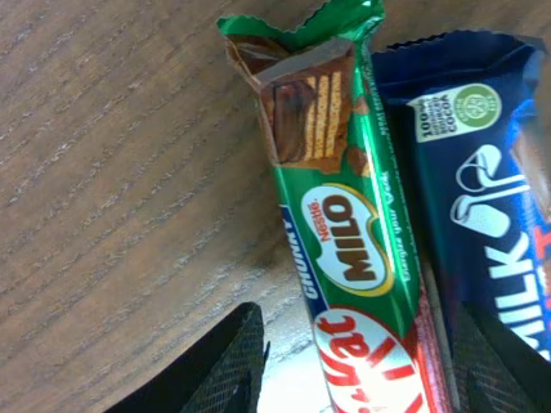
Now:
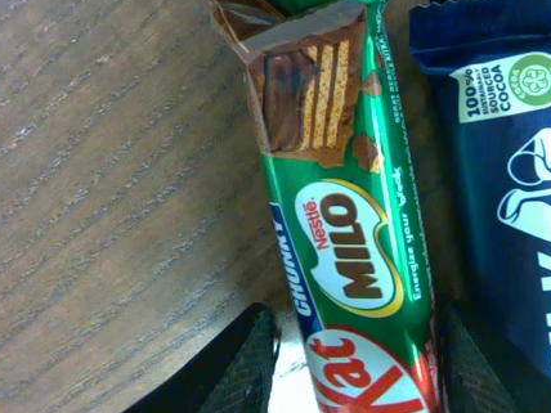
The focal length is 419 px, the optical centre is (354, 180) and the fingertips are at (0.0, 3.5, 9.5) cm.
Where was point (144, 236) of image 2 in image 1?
[166, 235]
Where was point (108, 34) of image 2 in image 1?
[139, 64]
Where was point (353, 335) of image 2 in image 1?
[353, 312]
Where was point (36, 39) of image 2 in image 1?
[78, 69]
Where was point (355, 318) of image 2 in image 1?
[355, 298]
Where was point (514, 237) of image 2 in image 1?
[465, 234]
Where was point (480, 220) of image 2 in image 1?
[439, 221]
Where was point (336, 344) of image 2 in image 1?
[339, 321]
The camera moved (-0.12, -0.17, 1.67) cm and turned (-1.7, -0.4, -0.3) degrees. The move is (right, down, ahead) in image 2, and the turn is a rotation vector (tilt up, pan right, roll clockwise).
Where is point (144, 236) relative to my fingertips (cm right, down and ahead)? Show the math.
Same point in image 1: (166, 235)
Lens distortion: small
Without the rotation = (166, 235) rotated by (1.7, 0.4, 0.3) degrees = (170, 221)
Shift in x = 170 - 144 = 26 px
Pixels from centre = 170 - 354 = -184 px
Depth = (focal length * move right - pixels from centre * move ahead) / shift = (419 * (-0.12) - (-184) * 1.67) / 26 = (-50.28 - (-307.28)) / 26 = 257 / 26 = 9.9 cm
Right of the camera = (x - centre x) * depth / focal length = (144 - 354) * 9.9 / 419 = -5.0 cm
Down from the camera = (y - centre y) * depth / focal length = (236 - 180) * 9.9 / 419 = 1.3 cm
From the fingertips = (right, down, depth) - fingertips = (-5.0, 1.3, 9.9) - (0.0, 3.5, 9.5) = (-5.0, -2.2, 0.4) cm
Would the fingertips close on that exact spot? maybe
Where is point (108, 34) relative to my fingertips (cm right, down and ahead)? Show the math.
Same point in image 1: (139, 64)
Lens distortion: small
Without the rotation = (139, 64) rotated by (1.7, 0.4, 0.3) degrees = (141, 50)
Shift in x = 141 - 108 = 33 px
Pixels from centre = 141 - 354 = -213 px
Depth = (focal length * move right - pixels from centre * move ahead) / shift = (419 * (-0.12) - (-213) * 1.67) / 33 = (-50.28 - (-355.71)) / 33 = 305.43 / 33 = 9.3 cm
Right of the camera = (x - centre x) * depth / focal length = (108 - 354) * 9.3 / 419 = -5.5 cm
Down from the camera = (y - centre y) * depth / focal length = (34 - 180) * 9.3 / 419 = -3.2 cm
From the fingertips = (right, down, depth) - fingertips = (-5.5, -3.2, 9.3) - (0.0, 3.5, 9.5) = (-5.5, -6.7, -0.2) cm
Would the fingertips close on that exact spot? no
